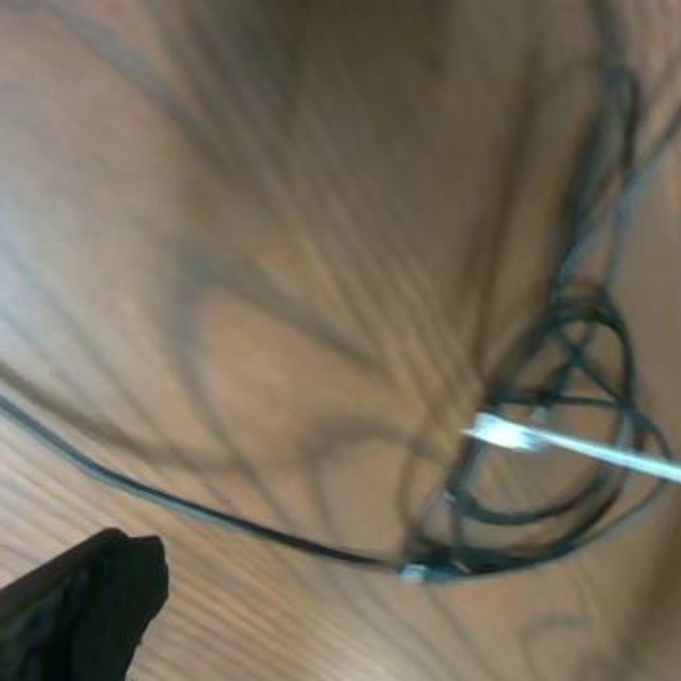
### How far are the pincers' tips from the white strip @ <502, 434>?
around 24.0 cm

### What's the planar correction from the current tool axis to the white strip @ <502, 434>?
4.5 cm to the right; 11.8 cm down

